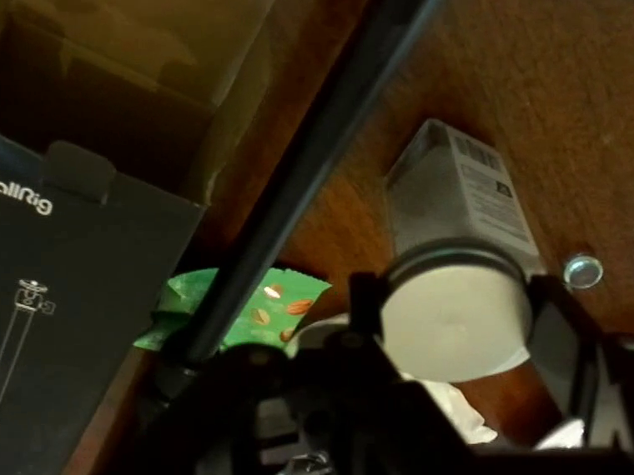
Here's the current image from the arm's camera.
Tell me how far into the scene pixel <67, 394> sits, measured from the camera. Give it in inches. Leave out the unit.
11.1
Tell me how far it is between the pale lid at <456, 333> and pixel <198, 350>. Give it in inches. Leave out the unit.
6.6
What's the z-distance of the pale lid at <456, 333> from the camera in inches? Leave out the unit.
6.3
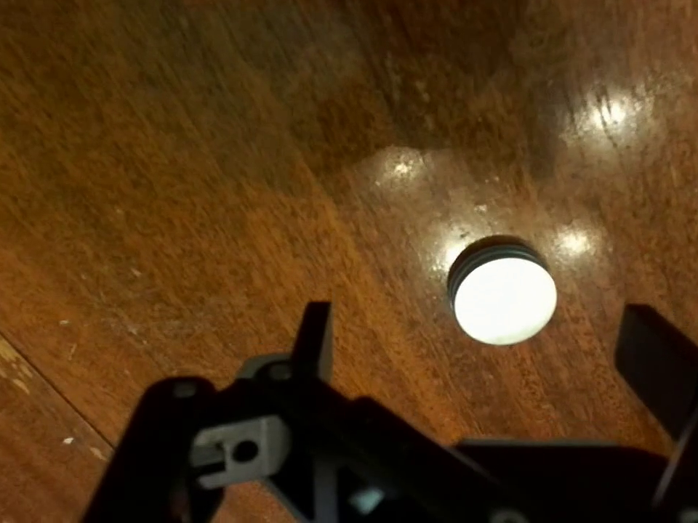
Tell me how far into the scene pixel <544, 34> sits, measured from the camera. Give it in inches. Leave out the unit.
7.0
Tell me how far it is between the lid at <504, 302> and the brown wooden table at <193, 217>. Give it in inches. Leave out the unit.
5.1
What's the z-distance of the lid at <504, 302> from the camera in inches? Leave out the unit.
8.4
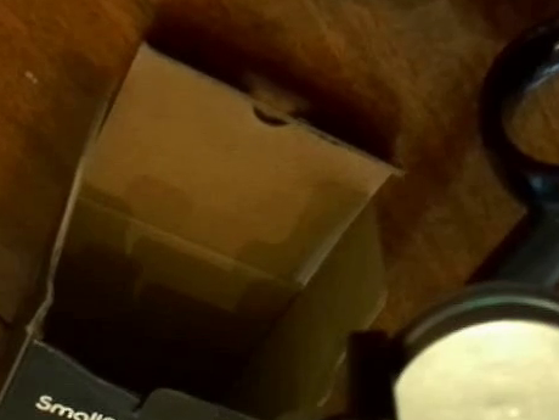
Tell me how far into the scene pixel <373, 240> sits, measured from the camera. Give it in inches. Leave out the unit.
10.9
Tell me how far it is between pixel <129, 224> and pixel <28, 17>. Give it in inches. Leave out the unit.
2.9
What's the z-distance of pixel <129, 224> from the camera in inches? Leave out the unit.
11.7
